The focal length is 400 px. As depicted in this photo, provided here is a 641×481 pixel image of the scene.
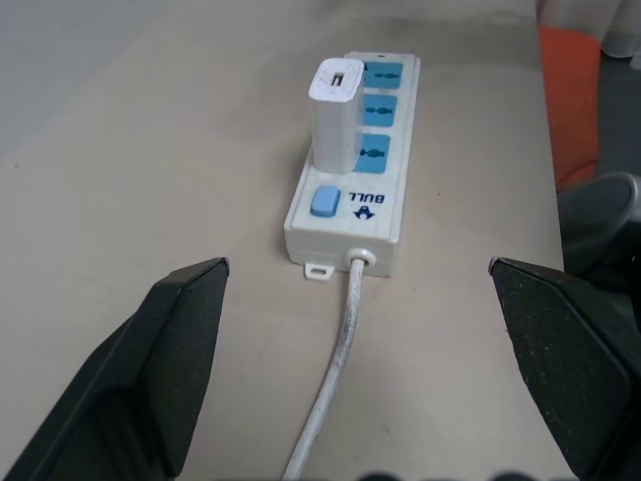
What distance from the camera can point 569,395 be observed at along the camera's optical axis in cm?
7.1

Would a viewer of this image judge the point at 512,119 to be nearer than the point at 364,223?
No

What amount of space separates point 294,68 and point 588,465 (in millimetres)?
319

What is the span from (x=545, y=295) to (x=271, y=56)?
319 millimetres

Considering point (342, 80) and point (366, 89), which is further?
point (366, 89)

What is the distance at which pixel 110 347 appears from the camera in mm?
64

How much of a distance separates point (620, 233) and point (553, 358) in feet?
1.120

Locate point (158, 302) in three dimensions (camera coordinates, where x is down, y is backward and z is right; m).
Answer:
(0.011, -0.071, -0.029)

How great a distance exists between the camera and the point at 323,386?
0.575ft

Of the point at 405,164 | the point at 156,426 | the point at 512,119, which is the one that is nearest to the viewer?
the point at 156,426

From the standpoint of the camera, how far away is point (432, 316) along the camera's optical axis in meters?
0.197

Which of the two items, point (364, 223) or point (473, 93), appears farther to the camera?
point (473, 93)

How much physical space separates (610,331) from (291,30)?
0.369 meters

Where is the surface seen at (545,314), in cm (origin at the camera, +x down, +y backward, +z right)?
(1.5, -7.8, 4.4)

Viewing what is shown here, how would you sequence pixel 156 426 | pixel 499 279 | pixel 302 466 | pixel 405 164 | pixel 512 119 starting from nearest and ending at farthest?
pixel 156 426 → pixel 499 279 → pixel 302 466 → pixel 405 164 → pixel 512 119

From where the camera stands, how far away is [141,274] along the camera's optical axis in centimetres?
22.1

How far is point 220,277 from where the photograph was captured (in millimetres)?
98

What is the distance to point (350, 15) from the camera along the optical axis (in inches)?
14.72

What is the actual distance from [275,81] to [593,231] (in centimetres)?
31.0

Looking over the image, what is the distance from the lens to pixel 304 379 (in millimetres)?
179

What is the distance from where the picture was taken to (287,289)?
0.678ft

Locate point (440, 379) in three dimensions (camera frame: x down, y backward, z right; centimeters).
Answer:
(6.2, -17.8, 5.4)
